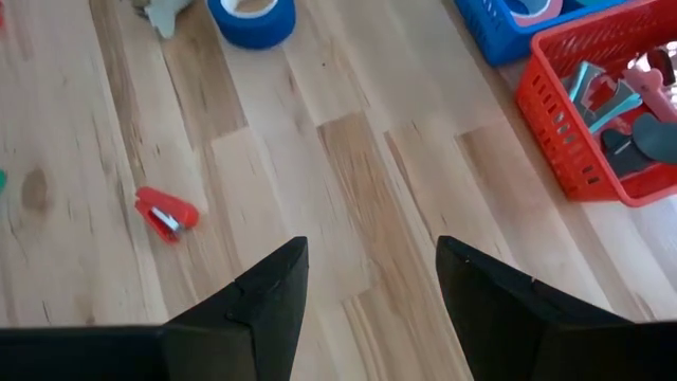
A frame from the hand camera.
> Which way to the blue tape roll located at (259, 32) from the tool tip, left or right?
Left.
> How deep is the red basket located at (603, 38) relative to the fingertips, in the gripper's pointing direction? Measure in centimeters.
Approximately 15.4 centimeters.
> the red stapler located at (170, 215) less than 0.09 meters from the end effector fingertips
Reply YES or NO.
NO.
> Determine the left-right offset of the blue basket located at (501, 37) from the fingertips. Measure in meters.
Right by 0.094 meters.
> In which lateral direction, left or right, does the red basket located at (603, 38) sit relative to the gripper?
Right.
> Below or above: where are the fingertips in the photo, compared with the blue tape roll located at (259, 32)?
Below.
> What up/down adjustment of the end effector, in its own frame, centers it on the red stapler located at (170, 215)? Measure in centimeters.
Down by 3.4 centimeters.
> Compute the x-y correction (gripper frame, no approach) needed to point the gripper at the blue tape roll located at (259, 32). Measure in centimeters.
Left by 7.3 centimeters, then up by 7.8 centimeters.
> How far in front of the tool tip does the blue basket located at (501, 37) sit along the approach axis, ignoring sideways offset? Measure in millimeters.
Approximately 152 millimeters.
